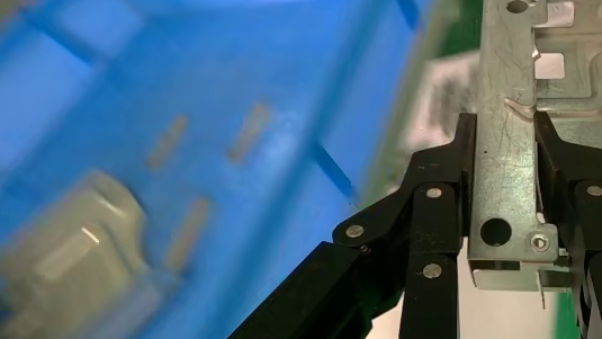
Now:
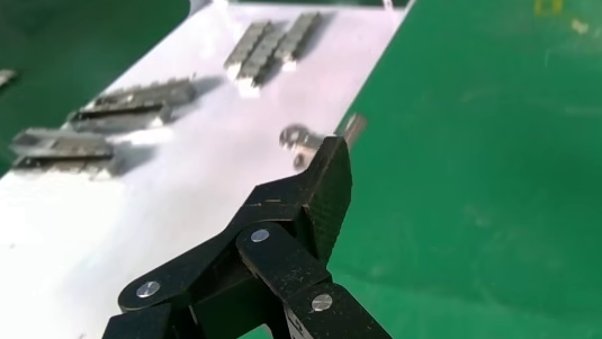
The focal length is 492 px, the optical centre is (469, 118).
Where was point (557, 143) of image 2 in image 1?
out of view
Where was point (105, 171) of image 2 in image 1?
hidden
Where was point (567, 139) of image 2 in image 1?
out of view
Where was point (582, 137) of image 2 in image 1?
out of view
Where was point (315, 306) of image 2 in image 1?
on the gripper
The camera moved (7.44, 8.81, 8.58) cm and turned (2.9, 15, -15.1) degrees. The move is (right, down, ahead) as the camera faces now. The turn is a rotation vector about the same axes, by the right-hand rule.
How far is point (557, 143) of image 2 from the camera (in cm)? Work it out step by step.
In image 1: out of view, so can't triangulate
Depth by eye ≈ 41.7 cm
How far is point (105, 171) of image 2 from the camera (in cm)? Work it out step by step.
In image 1: hidden, so can't triangulate
Depth by eye ≈ 56.0 cm
